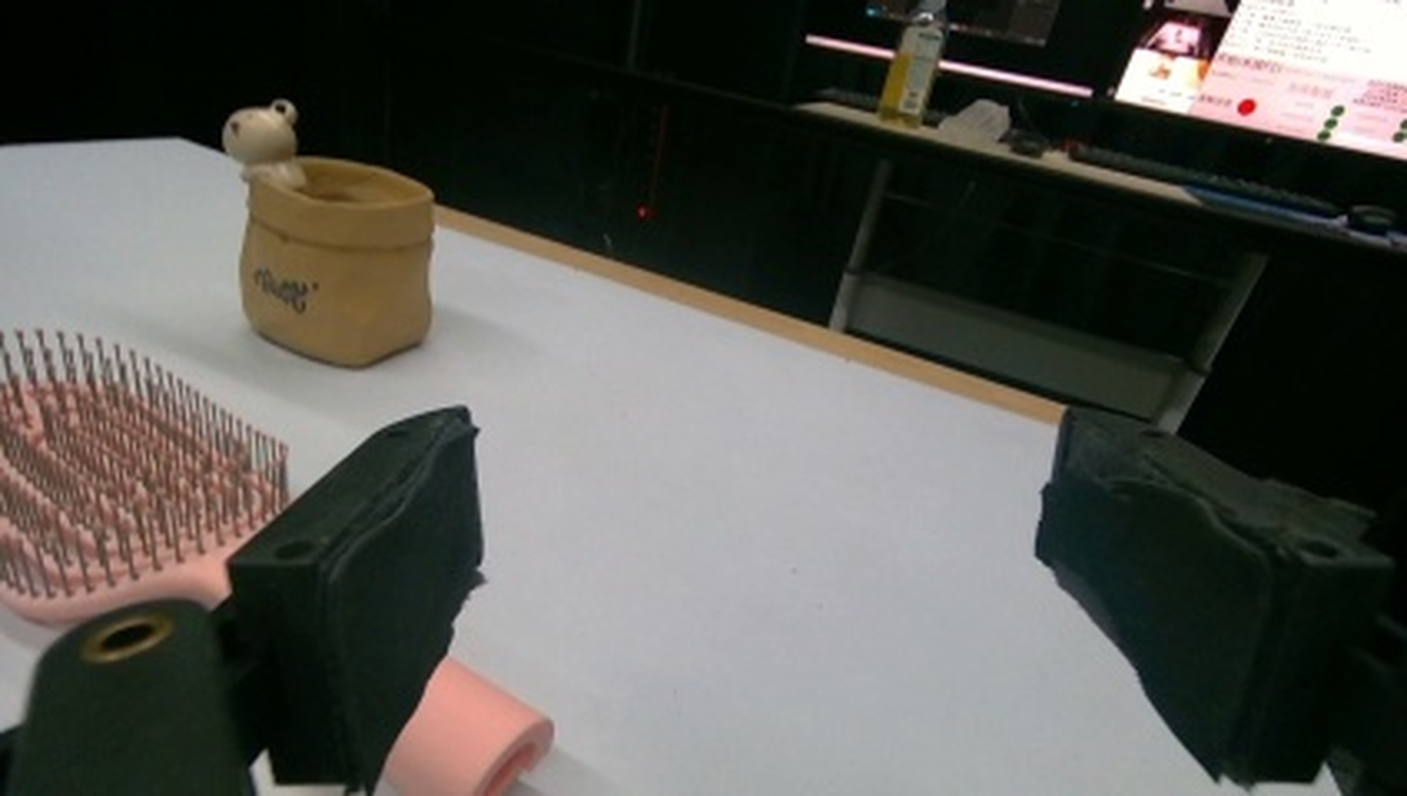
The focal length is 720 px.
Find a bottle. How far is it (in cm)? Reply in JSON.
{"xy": [910, 74], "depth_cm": 124.3}
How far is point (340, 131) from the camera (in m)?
1.377
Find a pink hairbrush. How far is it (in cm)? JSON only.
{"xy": [144, 482], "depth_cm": 21.5}
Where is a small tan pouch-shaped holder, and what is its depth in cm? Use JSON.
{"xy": [340, 233], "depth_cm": 30.0}
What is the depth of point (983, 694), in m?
0.222
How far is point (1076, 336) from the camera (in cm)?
162.1
